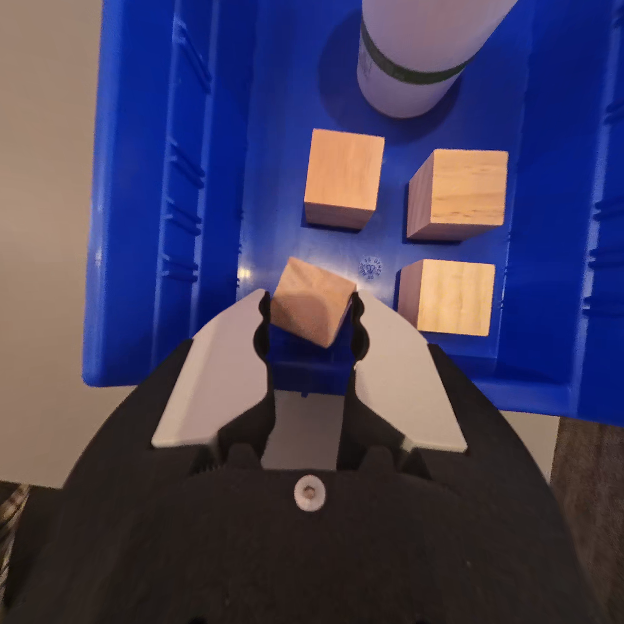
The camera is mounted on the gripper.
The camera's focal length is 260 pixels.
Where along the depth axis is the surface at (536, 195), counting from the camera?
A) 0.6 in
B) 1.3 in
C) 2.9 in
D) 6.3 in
D

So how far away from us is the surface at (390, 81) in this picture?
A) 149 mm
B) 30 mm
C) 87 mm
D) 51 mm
A

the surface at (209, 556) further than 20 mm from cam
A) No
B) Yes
B

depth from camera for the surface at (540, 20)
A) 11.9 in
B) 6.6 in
B

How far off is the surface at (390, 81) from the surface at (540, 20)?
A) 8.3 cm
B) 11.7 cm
B

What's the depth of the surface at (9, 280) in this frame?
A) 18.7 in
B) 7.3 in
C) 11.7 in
B

